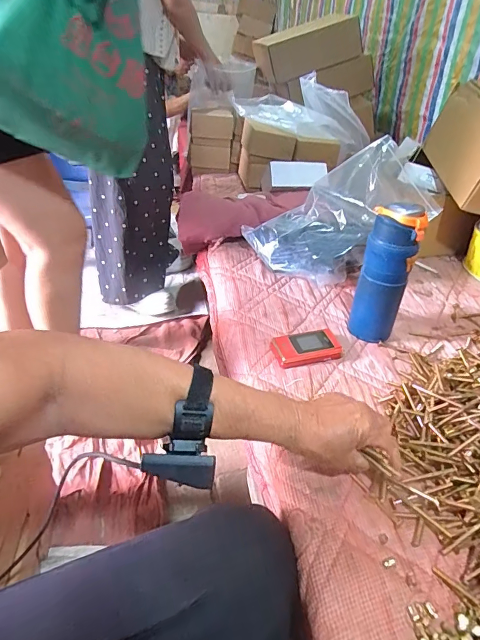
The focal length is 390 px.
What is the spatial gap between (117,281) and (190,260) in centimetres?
38.4

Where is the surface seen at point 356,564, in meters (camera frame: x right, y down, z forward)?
(0.111, 0.224, 0.390)

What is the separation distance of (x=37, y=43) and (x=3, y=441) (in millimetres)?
559

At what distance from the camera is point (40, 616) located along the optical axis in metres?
0.372

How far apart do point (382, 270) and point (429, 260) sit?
1.261 feet

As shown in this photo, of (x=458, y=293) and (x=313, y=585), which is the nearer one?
(x=313, y=585)

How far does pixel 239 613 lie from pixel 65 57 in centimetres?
71.5

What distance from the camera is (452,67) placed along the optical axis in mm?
1218

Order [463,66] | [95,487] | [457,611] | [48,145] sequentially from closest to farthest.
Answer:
[457,611] < [48,145] < [95,487] < [463,66]

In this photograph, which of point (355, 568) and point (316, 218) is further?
point (316, 218)

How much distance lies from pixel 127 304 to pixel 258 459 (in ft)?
2.992

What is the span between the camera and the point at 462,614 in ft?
1.173

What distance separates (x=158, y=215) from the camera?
1289 mm

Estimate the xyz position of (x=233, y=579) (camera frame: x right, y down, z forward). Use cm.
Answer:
(-0.3, 22.0, 37.2)

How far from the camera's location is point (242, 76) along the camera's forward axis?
1.341m

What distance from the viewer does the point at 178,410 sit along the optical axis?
377mm

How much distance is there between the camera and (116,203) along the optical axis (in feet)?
3.848

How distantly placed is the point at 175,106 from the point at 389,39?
3.441ft

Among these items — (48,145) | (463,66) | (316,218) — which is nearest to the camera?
(48,145)

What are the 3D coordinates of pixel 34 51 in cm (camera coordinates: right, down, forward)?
(-30.2, -39.9, 55.5)

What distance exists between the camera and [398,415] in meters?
0.514

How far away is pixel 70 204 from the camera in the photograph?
78.3 cm

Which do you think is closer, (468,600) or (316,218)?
(468,600)
